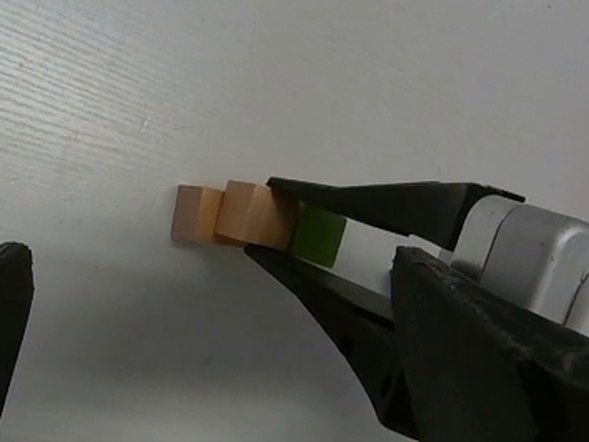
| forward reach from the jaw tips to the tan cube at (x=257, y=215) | 9 cm |
